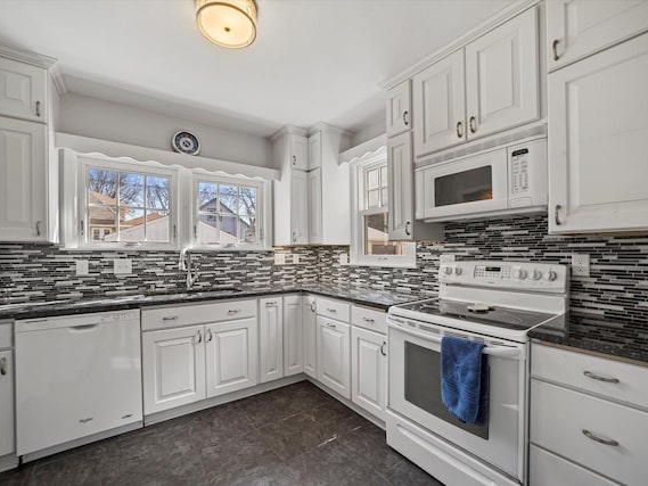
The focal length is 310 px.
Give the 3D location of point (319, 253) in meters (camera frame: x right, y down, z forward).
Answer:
(-0.06, 0.12, 3.65)

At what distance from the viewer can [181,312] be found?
2306 mm

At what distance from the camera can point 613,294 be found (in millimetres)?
1612

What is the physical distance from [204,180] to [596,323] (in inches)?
120

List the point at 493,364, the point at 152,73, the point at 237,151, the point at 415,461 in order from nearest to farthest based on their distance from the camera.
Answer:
the point at 493,364 → the point at 415,461 → the point at 152,73 → the point at 237,151

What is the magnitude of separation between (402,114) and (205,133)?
1887 mm

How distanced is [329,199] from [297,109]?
0.88 m

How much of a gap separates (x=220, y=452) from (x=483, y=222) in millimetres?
2243

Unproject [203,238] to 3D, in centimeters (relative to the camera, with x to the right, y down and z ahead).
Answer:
(-116, -4, 299)

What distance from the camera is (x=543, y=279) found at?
1.77 metres

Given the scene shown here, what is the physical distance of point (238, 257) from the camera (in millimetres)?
3156

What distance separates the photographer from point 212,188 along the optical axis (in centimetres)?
307

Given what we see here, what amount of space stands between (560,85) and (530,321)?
3.68 feet

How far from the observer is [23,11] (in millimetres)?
1629

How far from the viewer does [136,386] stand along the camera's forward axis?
6.95ft

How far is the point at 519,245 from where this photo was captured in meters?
1.95

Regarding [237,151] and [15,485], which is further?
[237,151]

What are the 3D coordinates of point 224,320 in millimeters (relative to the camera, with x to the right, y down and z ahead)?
(-793, 617, 2491)

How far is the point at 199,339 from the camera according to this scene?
238 centimetres

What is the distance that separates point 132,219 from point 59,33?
52.4 inches

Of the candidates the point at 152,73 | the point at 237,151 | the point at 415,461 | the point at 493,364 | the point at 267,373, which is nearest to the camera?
the point at 493,364

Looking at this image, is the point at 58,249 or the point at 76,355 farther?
the point at 58,249

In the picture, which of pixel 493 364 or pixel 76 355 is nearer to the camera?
pixel 493 364
